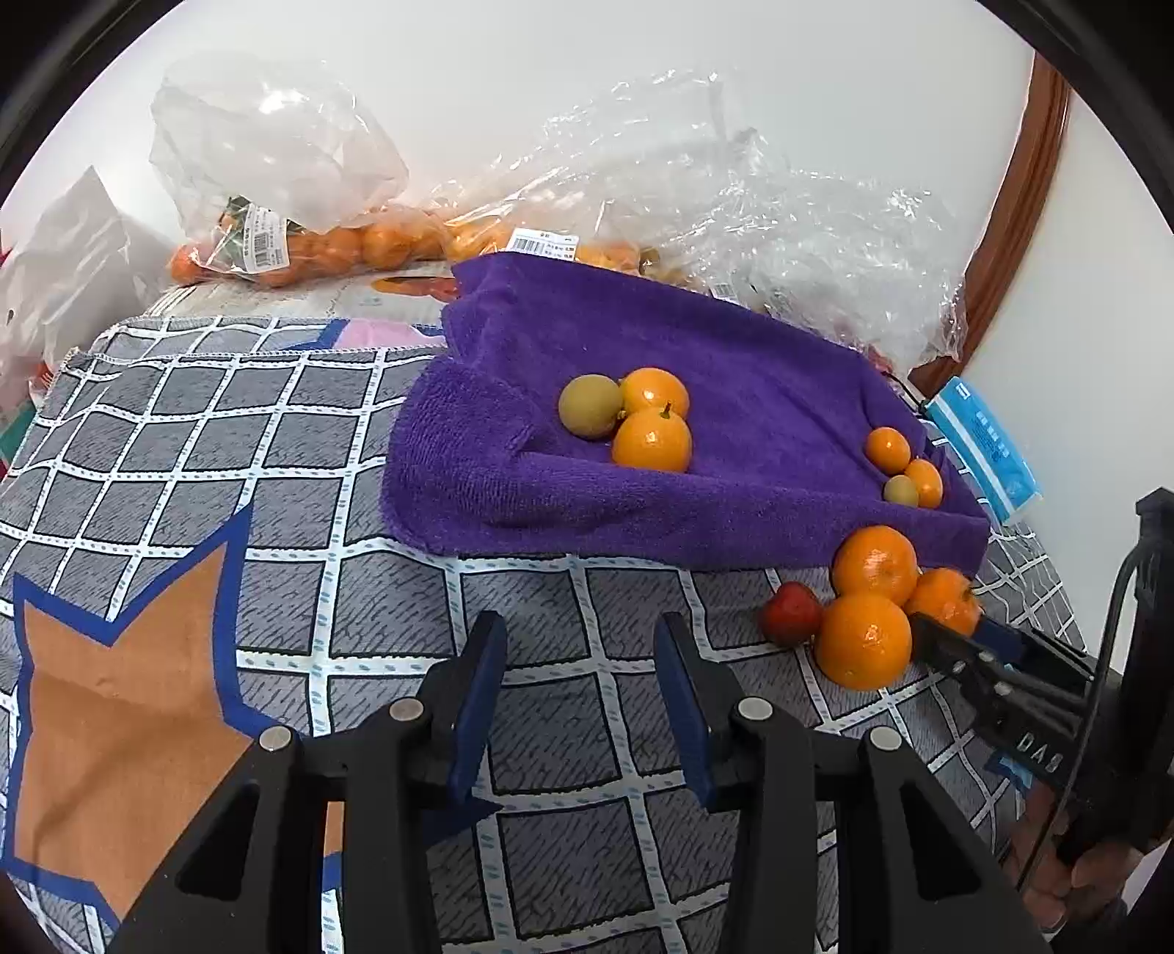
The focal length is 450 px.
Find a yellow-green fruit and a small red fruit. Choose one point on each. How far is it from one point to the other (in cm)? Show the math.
Yellow-green fruit: pixel (588, 402), depth ≈ 18.3 cm
Small red fruit: pixel (789, 621), depth ≈ 14.6 cm
Offset across the image ≈ 11.0 cm
Depth offset = 18.3 - 14.6 = 3.7 cm
Total distance = √(offset across the image² + depth offset²) = √(11.0² + 3.7²) = 11.6 cm
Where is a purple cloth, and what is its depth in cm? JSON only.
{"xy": [483, 475], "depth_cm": 12.5}
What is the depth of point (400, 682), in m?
0.107
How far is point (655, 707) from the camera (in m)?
0.126
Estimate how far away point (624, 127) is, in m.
0.262
